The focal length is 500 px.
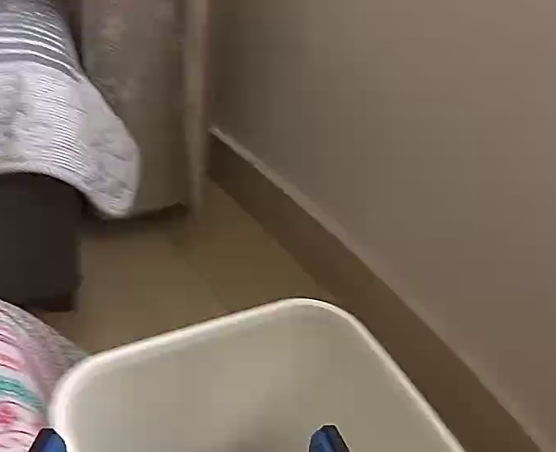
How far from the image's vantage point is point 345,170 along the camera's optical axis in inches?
28.76

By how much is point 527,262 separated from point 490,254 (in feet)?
0.165

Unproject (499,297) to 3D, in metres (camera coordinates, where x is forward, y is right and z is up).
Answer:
(0.565, 0.272, -0.075)

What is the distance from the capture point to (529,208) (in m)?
0.514

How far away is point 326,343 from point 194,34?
470mm

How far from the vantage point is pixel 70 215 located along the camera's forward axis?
54.5 cm

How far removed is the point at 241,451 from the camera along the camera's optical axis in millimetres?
422

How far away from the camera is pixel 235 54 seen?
86.1cm

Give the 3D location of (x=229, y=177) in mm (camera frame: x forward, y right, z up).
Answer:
(944, -89, 92)

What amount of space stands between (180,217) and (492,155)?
1.742 feet

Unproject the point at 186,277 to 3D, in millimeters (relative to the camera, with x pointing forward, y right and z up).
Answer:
(745, -138, -77)

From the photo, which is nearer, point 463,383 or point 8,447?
point 8,447

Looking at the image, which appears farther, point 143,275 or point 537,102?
point 143,275

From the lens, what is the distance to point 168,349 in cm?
30.8

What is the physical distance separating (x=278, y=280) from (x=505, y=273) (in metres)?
0.362

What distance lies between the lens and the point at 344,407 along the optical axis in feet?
1.203

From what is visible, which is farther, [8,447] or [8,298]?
[8,298]

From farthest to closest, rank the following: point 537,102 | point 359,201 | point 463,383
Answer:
point 359,201
point 463,383
point 537,102

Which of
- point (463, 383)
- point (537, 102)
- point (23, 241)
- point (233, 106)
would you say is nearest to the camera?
point (537, 102)

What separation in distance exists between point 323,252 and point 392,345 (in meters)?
0.180

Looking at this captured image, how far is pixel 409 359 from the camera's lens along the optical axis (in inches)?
26.70

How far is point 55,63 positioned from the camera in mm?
441

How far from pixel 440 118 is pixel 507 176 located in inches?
4.30
